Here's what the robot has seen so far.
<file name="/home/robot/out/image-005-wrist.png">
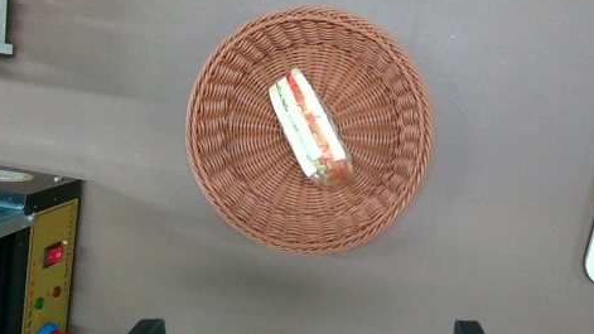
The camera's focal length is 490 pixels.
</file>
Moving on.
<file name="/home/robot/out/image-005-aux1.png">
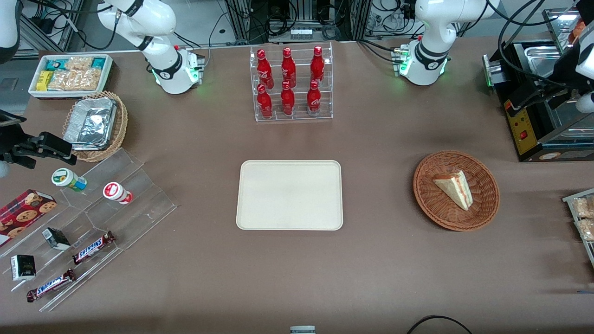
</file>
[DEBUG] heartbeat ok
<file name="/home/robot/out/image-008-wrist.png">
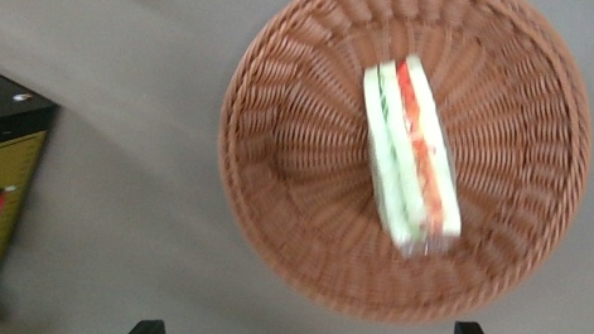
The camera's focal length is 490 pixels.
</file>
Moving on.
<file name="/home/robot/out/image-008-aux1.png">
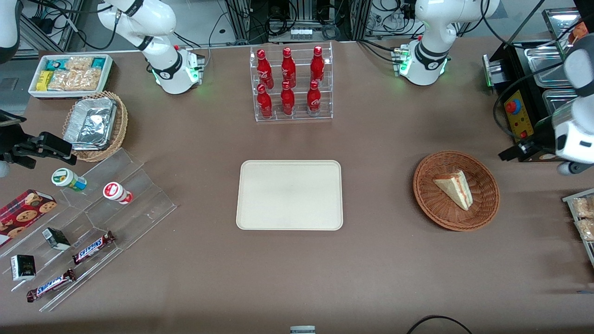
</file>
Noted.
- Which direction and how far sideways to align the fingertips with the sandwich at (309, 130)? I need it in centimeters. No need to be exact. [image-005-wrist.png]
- 3 cm to the left
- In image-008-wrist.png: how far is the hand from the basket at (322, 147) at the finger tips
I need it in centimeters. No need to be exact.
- About 27 cm
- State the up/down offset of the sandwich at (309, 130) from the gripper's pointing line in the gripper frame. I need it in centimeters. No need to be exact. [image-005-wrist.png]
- 3 cm up
